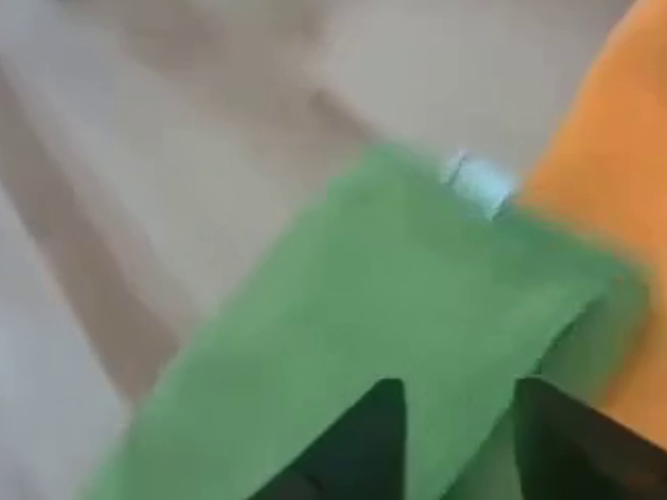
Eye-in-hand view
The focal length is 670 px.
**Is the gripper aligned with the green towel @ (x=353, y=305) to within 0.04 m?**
Yes

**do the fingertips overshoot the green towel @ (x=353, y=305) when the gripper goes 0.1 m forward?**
Yes

